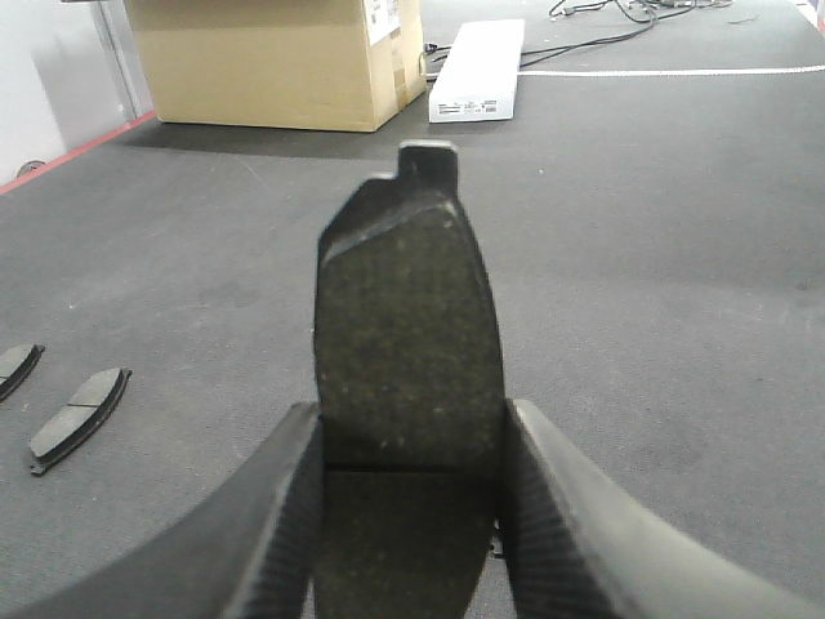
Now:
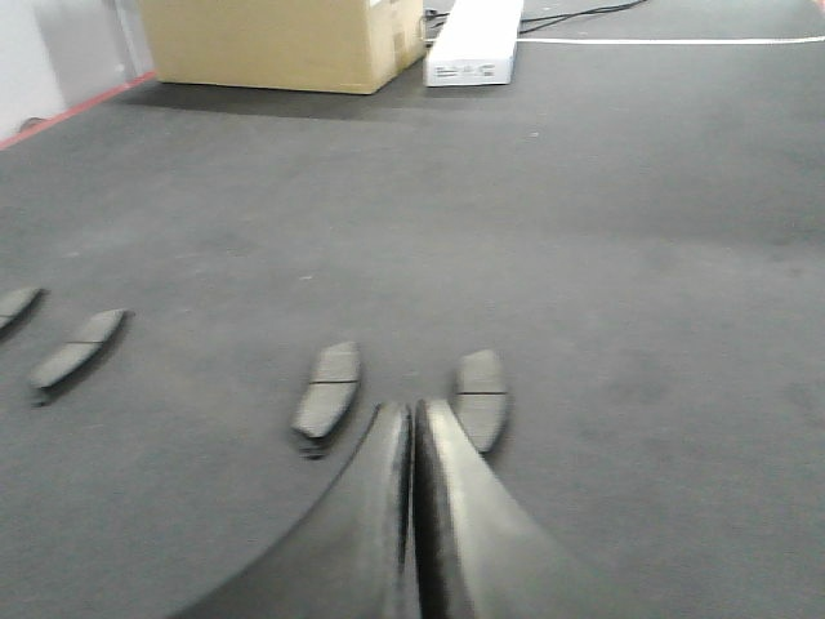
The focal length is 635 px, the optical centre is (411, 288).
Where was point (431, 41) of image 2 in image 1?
[432, 76]
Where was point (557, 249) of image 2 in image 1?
[572, 296]
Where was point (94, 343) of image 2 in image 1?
[92, 406]
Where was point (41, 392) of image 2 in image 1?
[37, 461]
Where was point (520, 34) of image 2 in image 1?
[521, 67]
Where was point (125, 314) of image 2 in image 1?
[124, 372]
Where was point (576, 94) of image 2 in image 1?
[582, 129]
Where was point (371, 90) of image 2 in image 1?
[374, 128]
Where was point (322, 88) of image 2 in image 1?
[324, 126]
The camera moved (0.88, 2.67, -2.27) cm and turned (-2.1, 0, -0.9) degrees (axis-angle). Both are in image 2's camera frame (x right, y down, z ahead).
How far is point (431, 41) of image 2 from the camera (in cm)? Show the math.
Same point in image 1: (432, 76)
Lens distortion: small
Corrected for the turn = (432, 76) rotated by (2.1, 0, 0.9) degrees = (436, 50)
Disparity in y = 50 − 41 = 9 px, too small to triangulate
Depth ≈ 129.9 cm
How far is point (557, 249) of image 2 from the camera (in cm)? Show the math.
Same point in image 1: (572, 296)
Lens distortion: small
Corrected for the turn = (572, 296) rotated by (2.1, 0, 0.9) degrees = (572, 275)
Disparity in y = 275 − 249 = 26 px
Pixels from centre = 275 − 288 = -13 px
Depth = (focal length × move down − pixels from centre × move ahead) / disparity = (635 × 2.67 − (-13) × (-2.27)) / 26 = (1695.45 − 29.51) / 26 = 1665.94 / 26 = 64.1 cm
